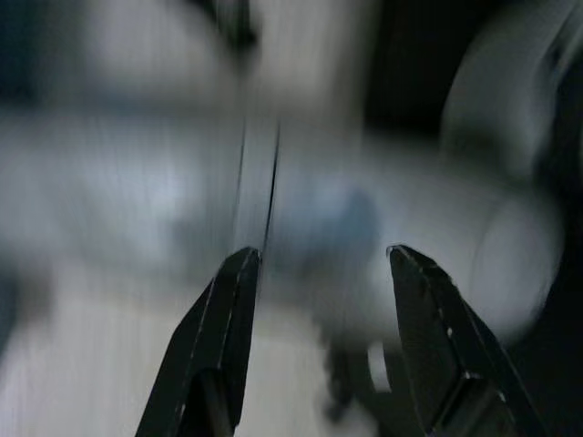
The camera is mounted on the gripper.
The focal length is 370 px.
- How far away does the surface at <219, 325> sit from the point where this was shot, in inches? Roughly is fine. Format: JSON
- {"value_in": 3}
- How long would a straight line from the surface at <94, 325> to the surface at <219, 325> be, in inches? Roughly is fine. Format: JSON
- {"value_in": 20}
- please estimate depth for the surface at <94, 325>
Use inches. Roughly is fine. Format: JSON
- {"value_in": 20}
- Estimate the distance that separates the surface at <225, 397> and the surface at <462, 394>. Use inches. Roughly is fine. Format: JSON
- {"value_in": 2}
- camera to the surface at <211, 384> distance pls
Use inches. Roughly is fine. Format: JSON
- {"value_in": 3}
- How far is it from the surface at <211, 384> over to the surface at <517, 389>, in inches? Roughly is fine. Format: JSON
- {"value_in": 2}
